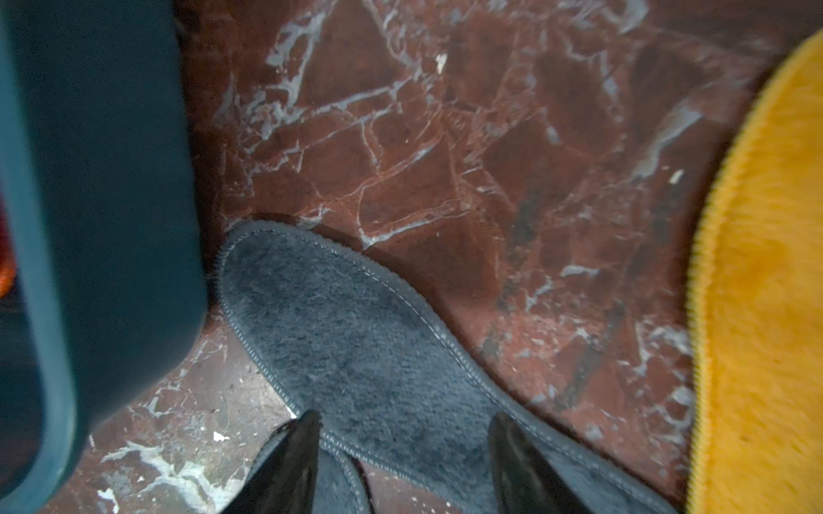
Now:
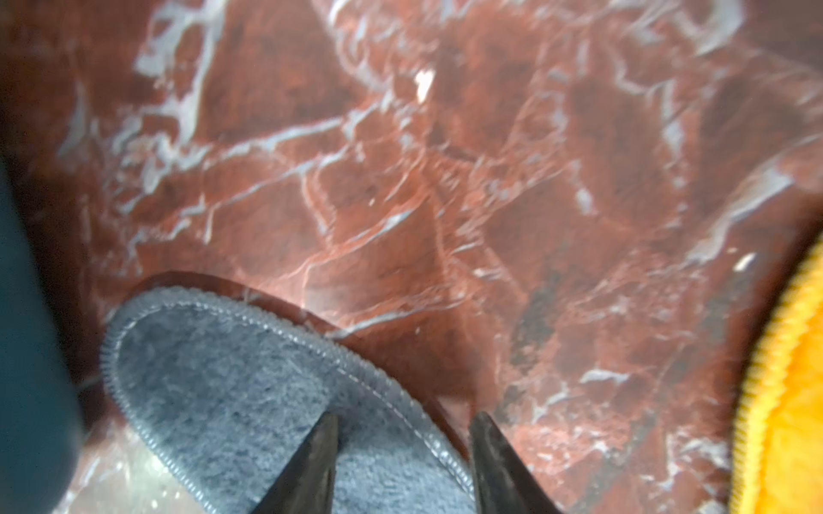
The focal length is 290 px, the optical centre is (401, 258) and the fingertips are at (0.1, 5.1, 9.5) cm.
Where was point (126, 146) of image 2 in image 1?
[254, 110]
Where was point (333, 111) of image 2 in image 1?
[383, 82]
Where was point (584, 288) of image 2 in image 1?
[557, 199]
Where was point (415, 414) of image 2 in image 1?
[420, 304]
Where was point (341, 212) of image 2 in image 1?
[386, 149]
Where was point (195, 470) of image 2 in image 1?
[269, 354]
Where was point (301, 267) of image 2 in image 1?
[359, 188]
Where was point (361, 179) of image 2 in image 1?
[400, 125]
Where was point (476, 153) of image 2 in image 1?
[476, 105]
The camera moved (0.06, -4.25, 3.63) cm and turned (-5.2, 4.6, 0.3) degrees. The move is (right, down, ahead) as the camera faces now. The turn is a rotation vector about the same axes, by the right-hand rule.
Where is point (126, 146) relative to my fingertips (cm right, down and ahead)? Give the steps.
In image 1: (254, 110)
Lens distortion: small
With the camera's turn undone = (254, 110) rotated by (5.2, -4.6, -0.3) degrees = (213, 68)
Disparity in x = 213 - 126 = 87 px
Pixels from centre = 213 - 401 = -188 px
Depth = (focal length × move right - pixels from centre × move ahead) / disparity = (290 × 0.06 - (-188) × 3.63) / 87 = (17.4 - (-682.44)) / 87 = 699.84 / 87 = 8.0 cm
Right of the camera ≈ -7.7 cm
Down from the camera ≈ -2.9 cm
Offset = (right, down, depth) - fingertips = (-7.7, -2.9, 8.0) - (0.1, 5.1, 9.5) = (-7.8, -8.0, -1.5) cm
Is that point where the fingertips would close? no
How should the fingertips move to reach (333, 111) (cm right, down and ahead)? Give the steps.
In image 1: (383, 82)
Lens distortion: small, but non-square pixels can throw off triangulation
Depth ≈ 7.5 cm
Right of the camera ≈ -1.8 cm
Down from the camera ≈ -3.6 cm
Offset = (right, down, depth) - fingertips = (-1.8, -3.6, 7.5) - (0.1, 5.1, 9.5) = (-1.9, -8.7, -2.0) cm
Is that point where the fingertips would close? no
